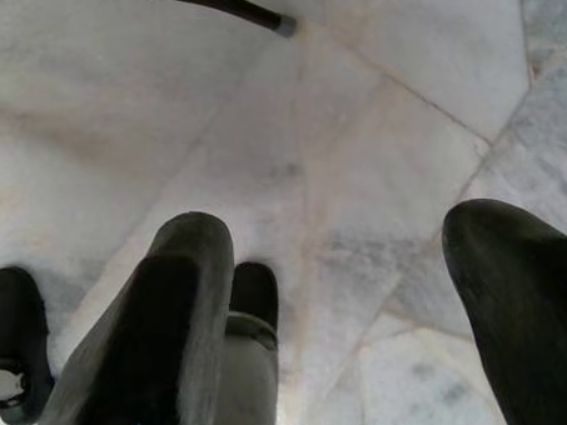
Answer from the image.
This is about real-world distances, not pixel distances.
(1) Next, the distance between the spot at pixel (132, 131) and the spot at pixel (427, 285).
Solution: Around 17.0 inches.
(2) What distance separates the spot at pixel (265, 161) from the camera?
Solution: Around 25.7 inches.
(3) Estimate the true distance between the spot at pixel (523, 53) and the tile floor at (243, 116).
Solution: Around 15.0 inches.
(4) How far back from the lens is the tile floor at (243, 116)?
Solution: Around 25.7 inches.
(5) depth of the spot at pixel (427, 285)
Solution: Around 25.8 inches.
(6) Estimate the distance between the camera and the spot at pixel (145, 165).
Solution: Around 25.6 inches.
